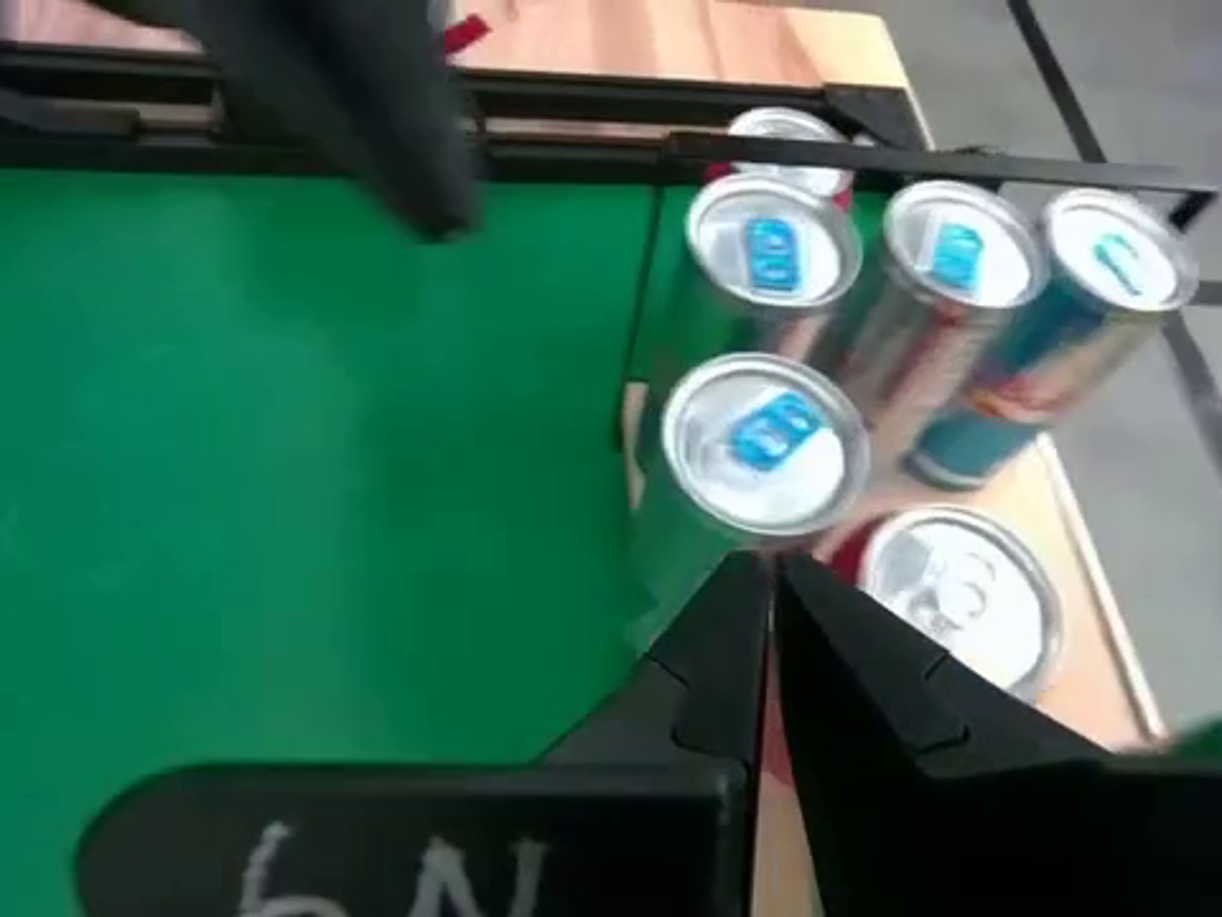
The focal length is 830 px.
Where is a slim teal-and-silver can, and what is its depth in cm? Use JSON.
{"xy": [770, 268], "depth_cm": 23.4}
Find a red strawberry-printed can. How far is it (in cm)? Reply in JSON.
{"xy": [821, 182], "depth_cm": 25.7}
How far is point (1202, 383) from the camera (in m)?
1.61
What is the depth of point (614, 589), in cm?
36.4
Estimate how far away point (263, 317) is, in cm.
39.4
